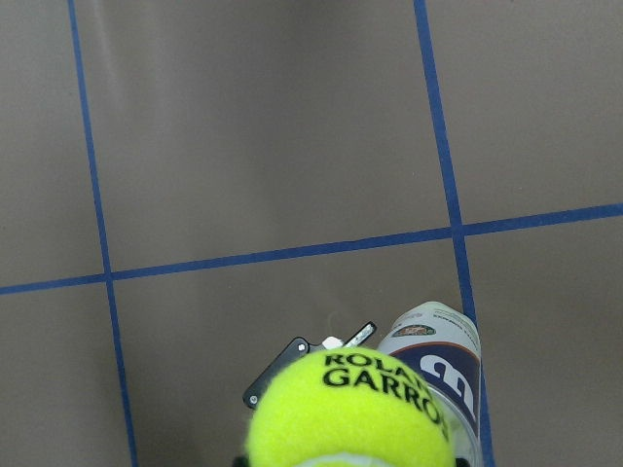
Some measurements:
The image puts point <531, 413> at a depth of 38.4 cm.
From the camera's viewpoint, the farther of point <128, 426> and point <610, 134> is point <128, 426>.
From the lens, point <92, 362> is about 55.2 cm away.
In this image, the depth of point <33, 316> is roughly 58.3 cm.
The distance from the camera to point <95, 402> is 55.2 cm.
